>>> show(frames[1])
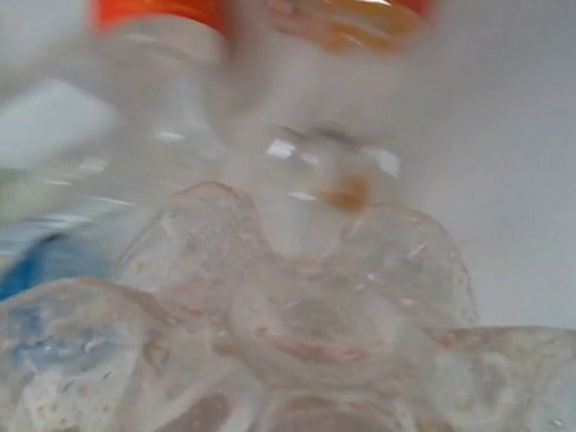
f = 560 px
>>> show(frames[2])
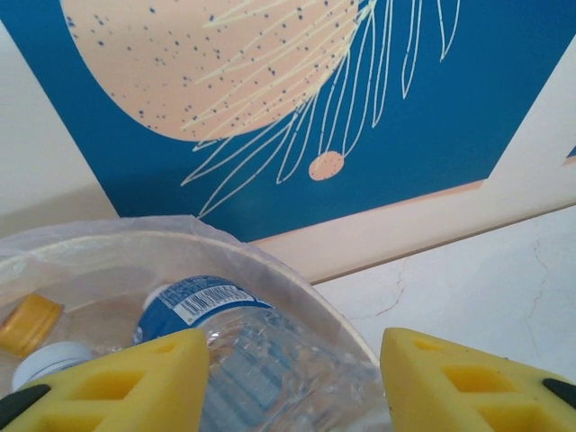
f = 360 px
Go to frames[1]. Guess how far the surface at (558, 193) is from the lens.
22.6 cm
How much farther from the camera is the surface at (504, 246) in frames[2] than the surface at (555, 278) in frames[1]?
30.8 cm
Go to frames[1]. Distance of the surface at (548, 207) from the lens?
22.7 cm
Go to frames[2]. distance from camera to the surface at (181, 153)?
27.3 cm
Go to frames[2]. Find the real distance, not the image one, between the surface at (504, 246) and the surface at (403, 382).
54.5 cm
